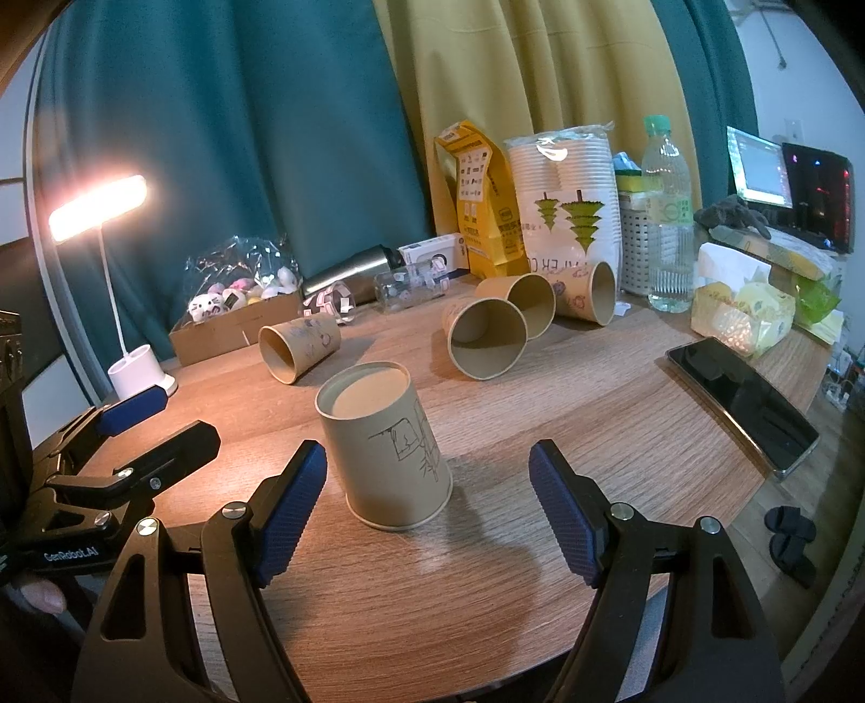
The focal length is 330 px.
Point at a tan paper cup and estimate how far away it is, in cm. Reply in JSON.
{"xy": [392, 469], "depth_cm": 16.3}
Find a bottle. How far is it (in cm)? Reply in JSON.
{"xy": [665, 174], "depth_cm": 25.7}
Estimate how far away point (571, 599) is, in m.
0.120
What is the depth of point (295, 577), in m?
0.155
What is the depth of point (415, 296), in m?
0.501
